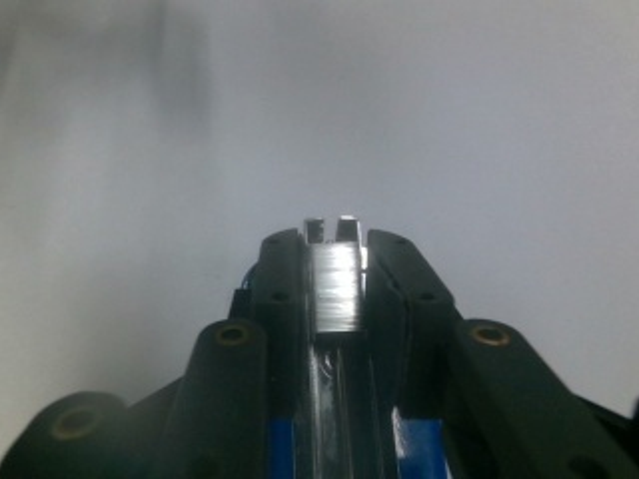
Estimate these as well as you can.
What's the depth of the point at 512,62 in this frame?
Depth: 20.6 centimetres.

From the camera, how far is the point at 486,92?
About 19.7 centimetres.

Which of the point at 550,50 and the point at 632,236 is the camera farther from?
The point at 550,50 is the farther one.

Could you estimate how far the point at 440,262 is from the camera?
15.6 centimetres.

